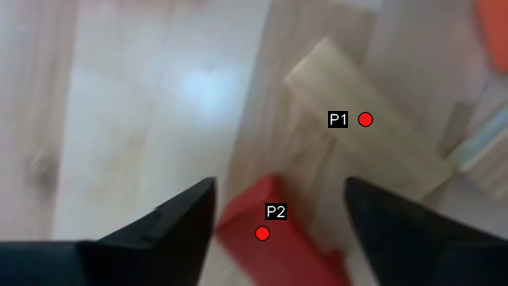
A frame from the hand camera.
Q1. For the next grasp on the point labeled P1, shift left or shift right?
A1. right

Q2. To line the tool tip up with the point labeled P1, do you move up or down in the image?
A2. up

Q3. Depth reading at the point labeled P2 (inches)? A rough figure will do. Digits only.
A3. 4

